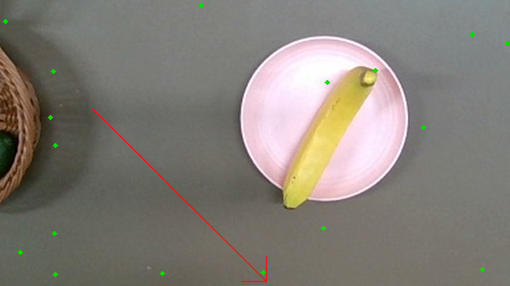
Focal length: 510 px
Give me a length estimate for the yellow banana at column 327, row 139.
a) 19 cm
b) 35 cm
a) 19 cm
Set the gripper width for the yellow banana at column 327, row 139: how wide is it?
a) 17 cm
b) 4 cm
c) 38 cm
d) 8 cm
b) 4 cm
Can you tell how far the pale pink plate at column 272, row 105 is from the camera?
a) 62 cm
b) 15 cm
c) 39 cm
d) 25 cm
a) 62 cm
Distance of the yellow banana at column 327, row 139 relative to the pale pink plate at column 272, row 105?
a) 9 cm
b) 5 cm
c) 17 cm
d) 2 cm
a) 9 cm
